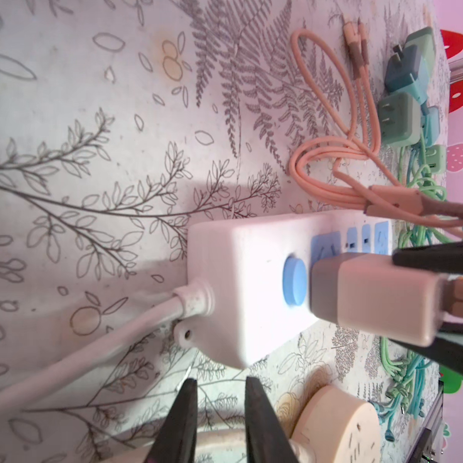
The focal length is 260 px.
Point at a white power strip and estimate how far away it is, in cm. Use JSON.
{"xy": [240, 253], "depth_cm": 9.0}
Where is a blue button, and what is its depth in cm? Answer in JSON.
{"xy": [294, 271], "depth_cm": 10.7}
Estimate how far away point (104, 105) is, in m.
0.086
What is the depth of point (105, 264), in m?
0.088
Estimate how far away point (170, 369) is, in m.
0.106
